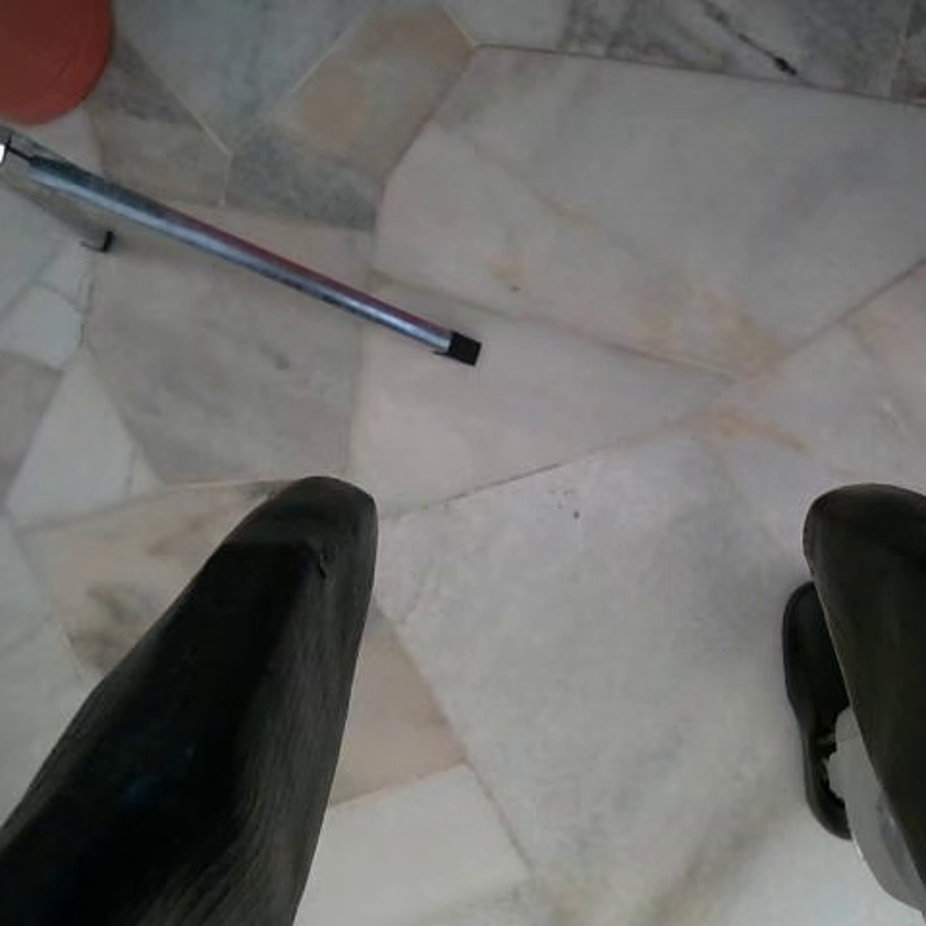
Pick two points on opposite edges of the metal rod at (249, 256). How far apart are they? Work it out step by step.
Actual size ~ 34.9 cm
Endpoints: (28, 163), (478, 353)
Apparent size = sqrt((478 - 28)**2 + (353 - 163)**2) = 488 px
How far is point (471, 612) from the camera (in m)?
0.691
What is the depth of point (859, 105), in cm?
65.5
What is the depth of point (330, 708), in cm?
8.2
